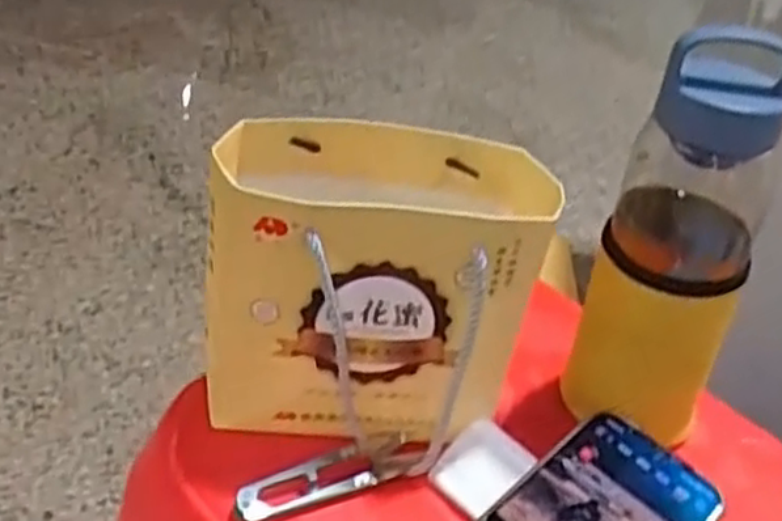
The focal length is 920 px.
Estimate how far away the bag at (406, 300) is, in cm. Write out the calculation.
Edge pixels: (209, 208), (563, 208)
Real span ≈ 18.6 cm
Span in the image = 563 − 209 = 354 px
Depth = focal length × real span ÷ span in the image = 920 × 18.6 ÷ 354 = 48.3 cm
